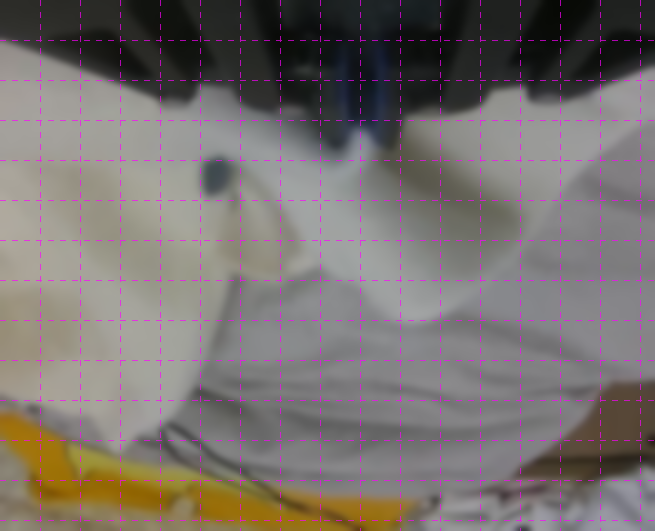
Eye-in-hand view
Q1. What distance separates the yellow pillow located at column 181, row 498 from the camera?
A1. Roughly 77.5cm

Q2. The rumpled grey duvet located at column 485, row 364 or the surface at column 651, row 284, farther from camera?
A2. The rumpled grey duvet located at column 485, row 364

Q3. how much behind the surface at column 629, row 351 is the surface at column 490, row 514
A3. Roughly 45.0cm

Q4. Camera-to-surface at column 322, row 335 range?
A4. Roughly 40.8cm

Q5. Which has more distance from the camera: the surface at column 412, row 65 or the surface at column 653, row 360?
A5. The surface at column 653, row 360

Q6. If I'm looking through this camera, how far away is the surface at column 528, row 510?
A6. Roughly 82.6cm

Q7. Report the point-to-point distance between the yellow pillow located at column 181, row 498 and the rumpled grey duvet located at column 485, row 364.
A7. Roughly 58.7cm

